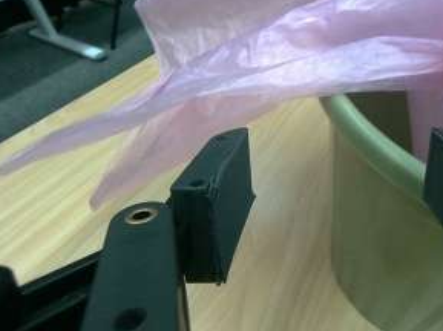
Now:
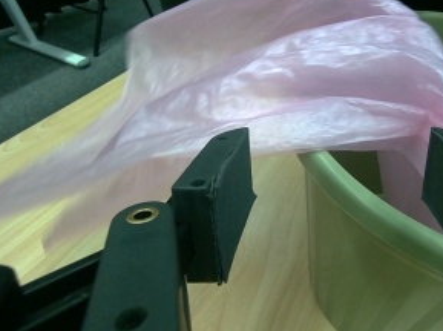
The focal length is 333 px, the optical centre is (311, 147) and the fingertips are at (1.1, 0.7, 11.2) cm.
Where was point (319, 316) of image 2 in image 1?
[341, 298]
